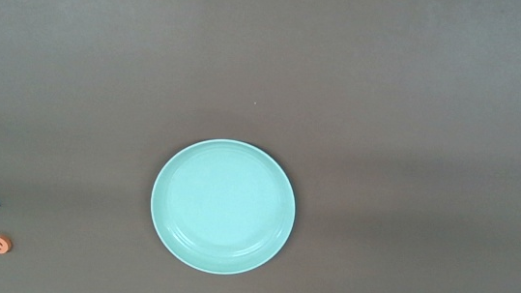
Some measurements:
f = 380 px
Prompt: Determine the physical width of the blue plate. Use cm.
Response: 19.8 centimetres

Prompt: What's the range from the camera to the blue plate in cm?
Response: The blue plate sits about 53.3 centimetres away.

